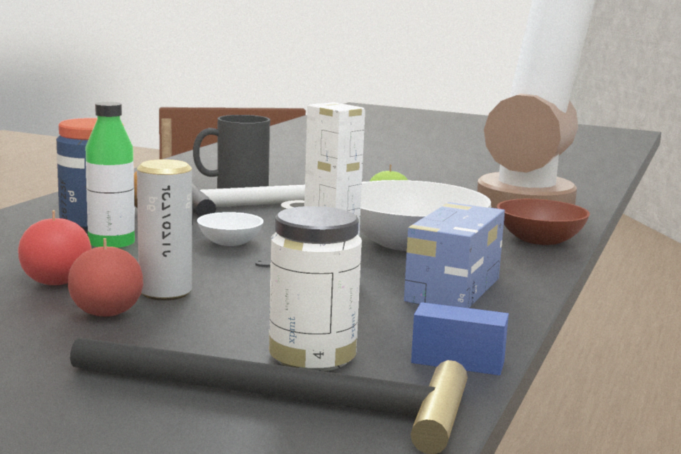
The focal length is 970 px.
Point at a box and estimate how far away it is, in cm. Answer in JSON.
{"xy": [453, 255], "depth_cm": 96.1}
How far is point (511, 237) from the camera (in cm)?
124.8
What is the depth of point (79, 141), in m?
1.17
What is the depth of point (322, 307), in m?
0.80
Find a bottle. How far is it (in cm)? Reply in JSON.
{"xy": [110, 179], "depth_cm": 111.6}
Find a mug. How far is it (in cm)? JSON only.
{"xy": [238, 151], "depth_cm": 140.0}
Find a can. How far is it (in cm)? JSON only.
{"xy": [165, 228], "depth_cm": 94.7}
